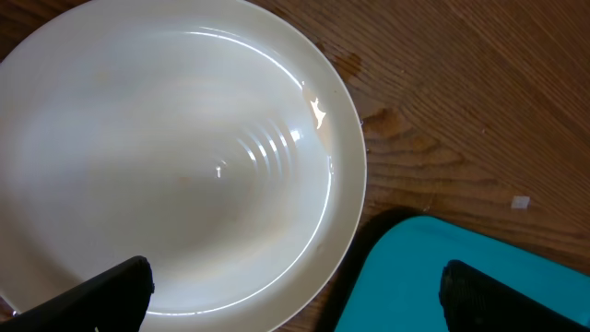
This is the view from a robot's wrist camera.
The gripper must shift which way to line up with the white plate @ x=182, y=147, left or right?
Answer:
Left.
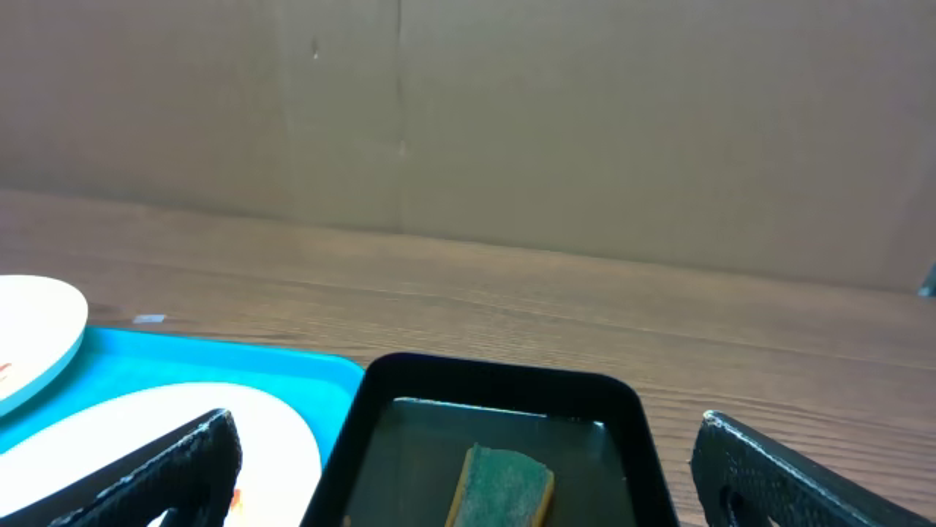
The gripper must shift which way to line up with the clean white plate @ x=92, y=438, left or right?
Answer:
Left.
